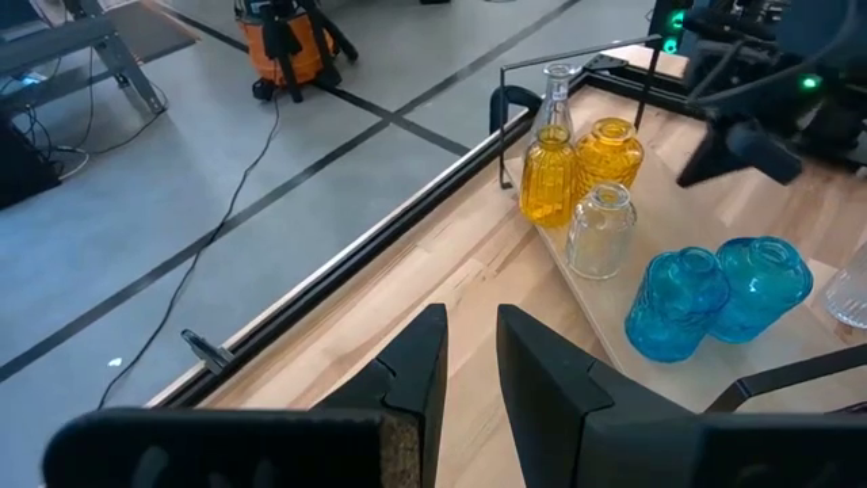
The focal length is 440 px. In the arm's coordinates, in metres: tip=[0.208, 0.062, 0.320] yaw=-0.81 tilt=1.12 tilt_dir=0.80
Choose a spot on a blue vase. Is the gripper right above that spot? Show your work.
Blue vase: at (682, 297)
Spot straight below the gripper: below the image
Offset right in the image ≈ 0.163 m
Offset up in the image ≈ 0.145 m
Image right, in the arm's axes = (cos(yaw), sin(yaw)) = (cos(-0.81), sin(-0.81)) = (0.689, -0.724)
Image up, in the arm's axes = (-sin(yaw), cos(yaw)) = (0.724, 0.689)
Move = offset right * image right + offset up * image up = 0.163 * (0.689, -0.724) + 0.145 * (0.724, 0.689) = (0.217, -0.018) m
New position = tip + move = (0.208, 0.062) + (0.217, -0.018) = (0.425, 0.044) m
Distance to move = sqrt(0.217^2 + (-0.018)^2) = 0.218 m
Lined up (within 0.02 m)? 0.218 >= 0.02, so no
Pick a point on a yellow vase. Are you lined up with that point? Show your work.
Yellow vase: at (610, 149)
Spot straight below the gripper: below the image
Offset right in the image ≈ 0.158 m
Offset up in the image ≈ 0.337 m
Image right, in the arm's axes = (cos(yaw), sin(yaw)) = (cos(-0.81), sin(-0.81)) = (0.689, -0.724)
Image up, in the arm's axes = (-sin(yaw), cos(yaw)) = (0.724, 0.689)
Move = offset right * image right + offset up * image up = 0.158 * (0.689, -0.724) + 0.337 * (0.724, 0.689) = (0.353, 0.118) m
New position = tip + move = (0.208, 0.062) + (0.353, 0.118) = (0.561, 0.180) m
Distance to move = sqrt(0.353^2 + 0.118^2) = 0.372 m
Lined up (within 0.02 m)? 0.372 >= 0.02, so no
